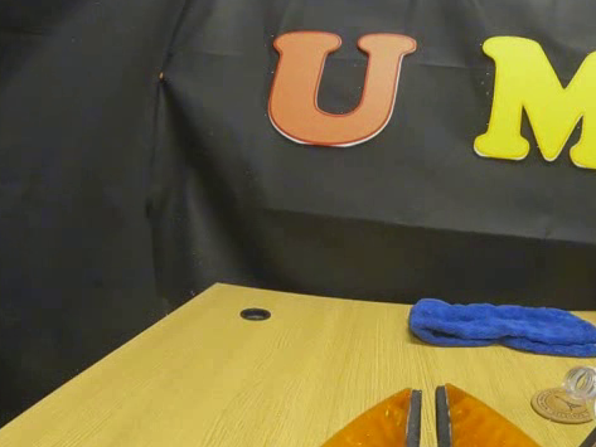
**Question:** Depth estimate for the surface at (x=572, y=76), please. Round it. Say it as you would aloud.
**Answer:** sixty-one centimetres

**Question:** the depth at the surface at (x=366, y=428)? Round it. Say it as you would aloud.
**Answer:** eleven centimetres

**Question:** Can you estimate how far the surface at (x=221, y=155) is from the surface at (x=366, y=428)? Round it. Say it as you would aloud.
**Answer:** seventy-eight centimetres

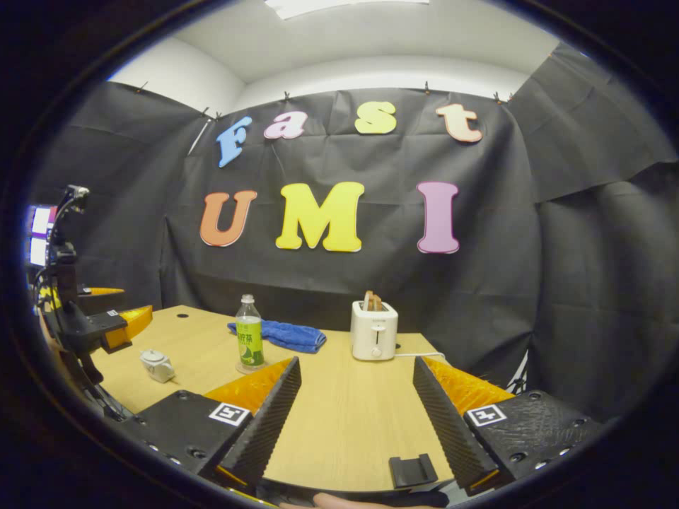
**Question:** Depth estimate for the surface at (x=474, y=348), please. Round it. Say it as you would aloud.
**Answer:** seventy centimetres

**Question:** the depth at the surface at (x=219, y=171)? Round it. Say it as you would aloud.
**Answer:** one hundred nine centimetres

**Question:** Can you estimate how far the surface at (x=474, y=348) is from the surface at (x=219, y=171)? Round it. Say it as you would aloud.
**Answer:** one hundred sixty centimetres

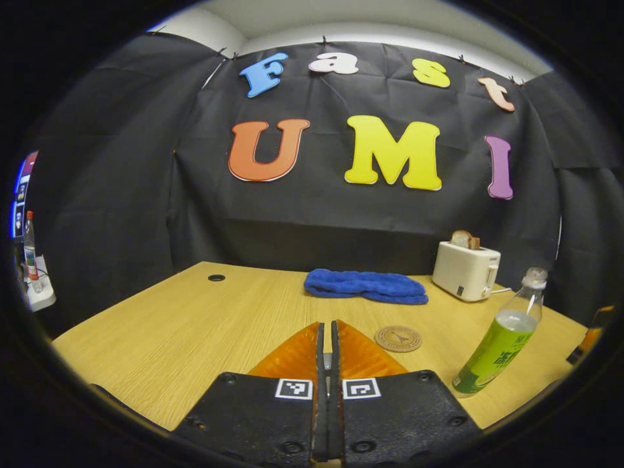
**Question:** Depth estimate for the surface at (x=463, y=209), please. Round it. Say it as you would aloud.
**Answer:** fifty-six centimetres

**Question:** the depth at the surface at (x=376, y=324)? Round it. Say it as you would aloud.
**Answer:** thirty-five centimetres

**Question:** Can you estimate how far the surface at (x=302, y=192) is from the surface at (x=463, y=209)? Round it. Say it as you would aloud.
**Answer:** fifty-five centimetres

